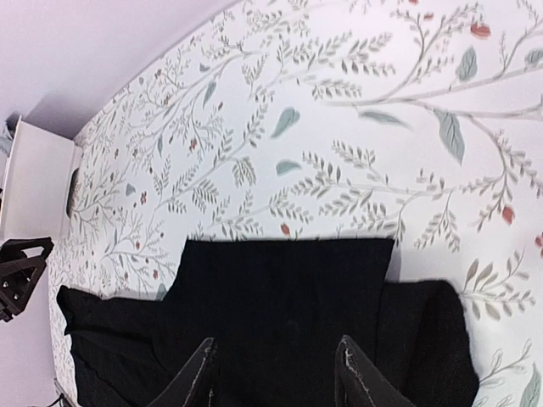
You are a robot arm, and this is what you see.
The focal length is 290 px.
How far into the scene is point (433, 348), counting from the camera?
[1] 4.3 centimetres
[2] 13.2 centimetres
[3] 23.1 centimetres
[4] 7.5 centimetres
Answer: 2
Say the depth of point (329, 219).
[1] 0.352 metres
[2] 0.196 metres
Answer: 2
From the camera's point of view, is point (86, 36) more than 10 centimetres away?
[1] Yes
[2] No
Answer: 1
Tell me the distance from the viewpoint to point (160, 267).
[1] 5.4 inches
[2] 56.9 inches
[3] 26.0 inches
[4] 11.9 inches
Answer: 4
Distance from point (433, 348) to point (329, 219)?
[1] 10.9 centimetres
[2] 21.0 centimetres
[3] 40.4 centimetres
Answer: 1
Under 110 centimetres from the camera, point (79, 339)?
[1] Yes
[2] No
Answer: 1
